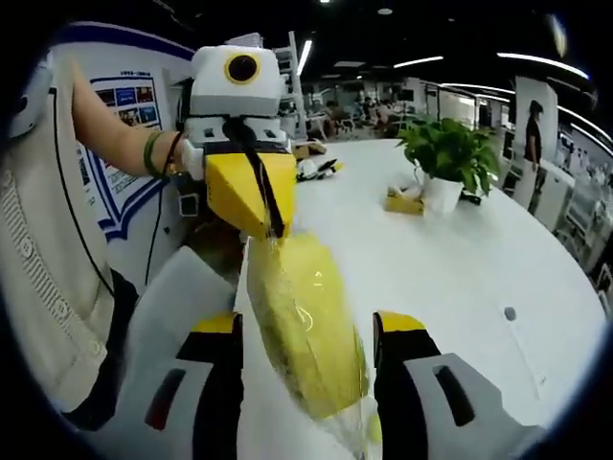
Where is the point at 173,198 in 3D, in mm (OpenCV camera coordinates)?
(-1414, -292, 1776)

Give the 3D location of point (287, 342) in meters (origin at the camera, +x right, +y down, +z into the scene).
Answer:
(-0.007, 0.041, 0.063)

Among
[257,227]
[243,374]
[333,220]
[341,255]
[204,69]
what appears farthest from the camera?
[333,220]

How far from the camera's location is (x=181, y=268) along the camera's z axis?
0.339 metres

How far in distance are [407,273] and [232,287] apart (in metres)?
0.418

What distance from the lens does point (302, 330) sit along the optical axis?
65 mm

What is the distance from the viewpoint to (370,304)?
0.376m

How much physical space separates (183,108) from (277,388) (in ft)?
1.286

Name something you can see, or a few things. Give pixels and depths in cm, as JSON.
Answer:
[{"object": "small yellow box", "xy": [404, 201], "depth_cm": 59.9}, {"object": "green plant", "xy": [449, 149], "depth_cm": 44.6}, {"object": "white pot", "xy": [441, 195], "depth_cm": 55.5}, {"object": "white table", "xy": [460, 258], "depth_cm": 42.1}]

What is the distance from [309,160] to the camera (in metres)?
0.955

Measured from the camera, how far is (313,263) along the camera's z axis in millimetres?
81

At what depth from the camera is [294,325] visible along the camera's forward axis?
0.214ft

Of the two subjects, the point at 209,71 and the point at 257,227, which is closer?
the point at 257,227

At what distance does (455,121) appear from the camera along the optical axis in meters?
0.420

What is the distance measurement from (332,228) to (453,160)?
428 millimetres

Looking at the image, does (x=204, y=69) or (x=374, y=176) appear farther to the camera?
(x=374, y=176)

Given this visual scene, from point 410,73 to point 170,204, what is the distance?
6.201 meters

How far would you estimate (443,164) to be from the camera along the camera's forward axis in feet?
1.442
